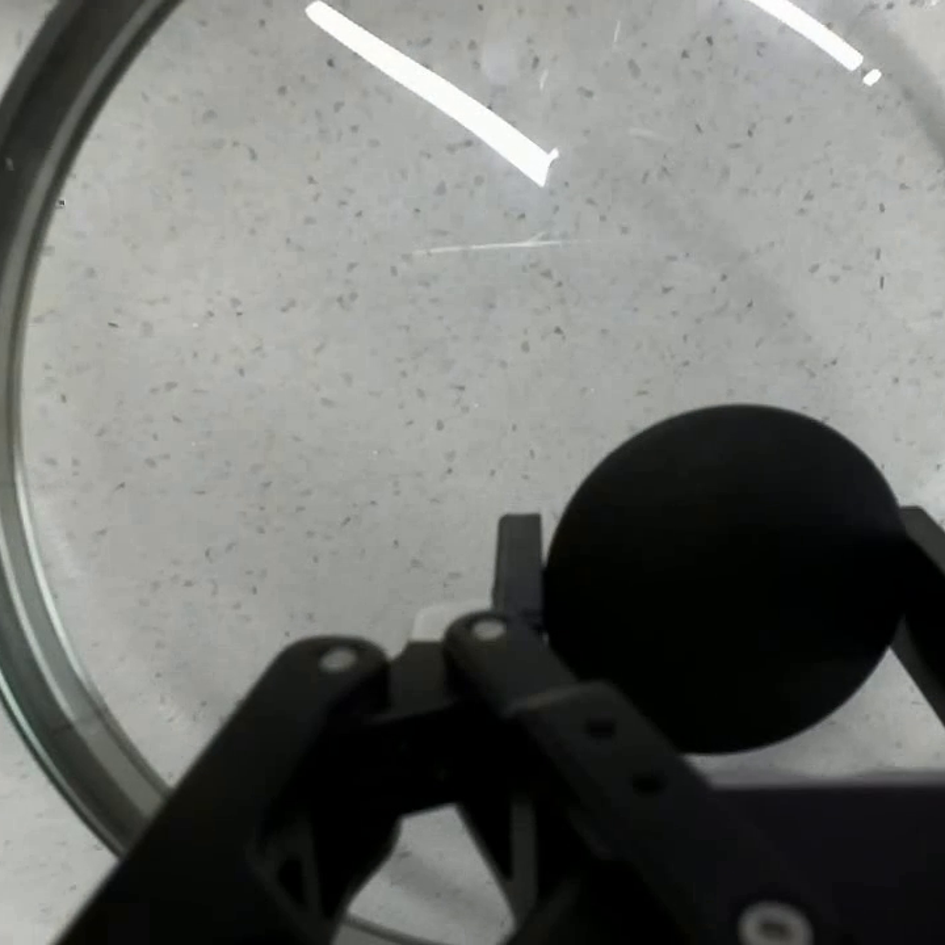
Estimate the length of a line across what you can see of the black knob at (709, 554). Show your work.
Actual span ≈ 5.5 cm
Edges: (592, 470), (872, 671)
Span in pixels = √((872 - 592)² + (671 - 470)²) = 345 px
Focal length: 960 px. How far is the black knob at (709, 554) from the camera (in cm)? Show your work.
Distance = focal length × actual span / span in pixels = 960 × 5.5 / 345 = 15.3 cm
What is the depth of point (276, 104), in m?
0.247
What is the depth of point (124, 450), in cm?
27.9
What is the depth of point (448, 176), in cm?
25.7
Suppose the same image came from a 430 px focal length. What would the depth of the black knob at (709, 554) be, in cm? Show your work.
Distance = focal length × actual span / span in pixels = 430 × 5.5 / 345 = 6.9 cm
